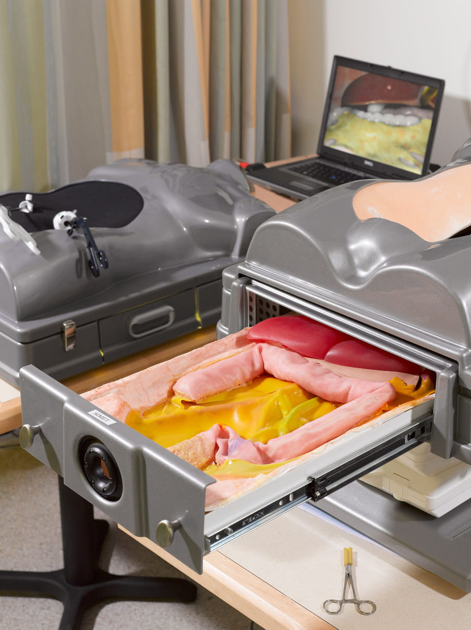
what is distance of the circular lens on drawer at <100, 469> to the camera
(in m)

1.35 m

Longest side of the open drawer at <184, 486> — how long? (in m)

0.47 m

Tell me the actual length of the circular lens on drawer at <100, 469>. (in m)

0.08 m

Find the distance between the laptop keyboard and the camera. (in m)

2.76 m

